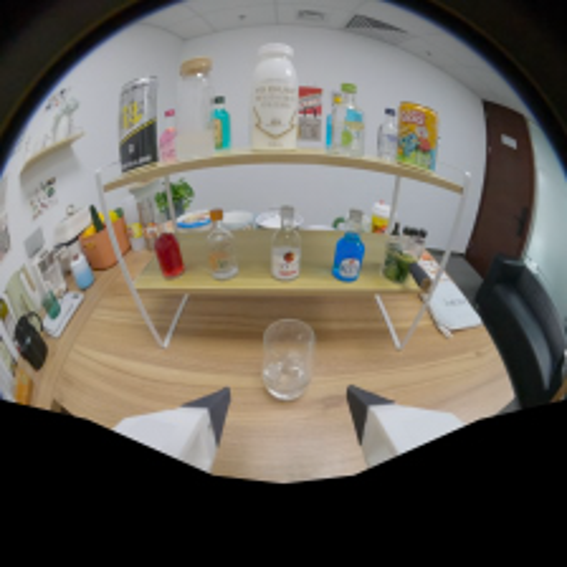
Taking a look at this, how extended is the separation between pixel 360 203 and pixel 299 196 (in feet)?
2.001

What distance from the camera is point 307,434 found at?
0.273 metres

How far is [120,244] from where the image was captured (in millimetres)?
649

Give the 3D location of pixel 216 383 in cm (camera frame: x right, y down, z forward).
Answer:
(-11.5, 16.8, 33.9)

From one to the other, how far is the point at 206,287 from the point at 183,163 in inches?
6.61

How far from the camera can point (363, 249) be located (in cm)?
28.1

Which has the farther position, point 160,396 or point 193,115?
point 160,396

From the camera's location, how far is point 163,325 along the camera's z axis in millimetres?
437

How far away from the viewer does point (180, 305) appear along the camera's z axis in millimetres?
484

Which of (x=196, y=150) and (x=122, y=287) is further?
(x=122, y=287)

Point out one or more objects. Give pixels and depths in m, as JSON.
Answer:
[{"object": "white-framed two-tier wooden shelf rack", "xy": [272, 284], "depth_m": 0.299}, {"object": "large white jar", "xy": [274, 97], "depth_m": 0.161}, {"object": "red label", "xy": [287, 246], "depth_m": 0.272}, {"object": "dark cap", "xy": [216, 213], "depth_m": 0.259}]

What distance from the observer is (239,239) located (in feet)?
1.354

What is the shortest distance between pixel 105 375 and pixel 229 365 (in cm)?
27.9

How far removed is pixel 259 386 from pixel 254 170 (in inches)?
75.30

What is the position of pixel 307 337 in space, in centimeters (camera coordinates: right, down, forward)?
(3.1, 6.8, 27.9)

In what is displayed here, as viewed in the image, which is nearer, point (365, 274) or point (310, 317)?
point (365, 274)

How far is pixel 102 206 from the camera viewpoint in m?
0.199

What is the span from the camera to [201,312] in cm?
47.6
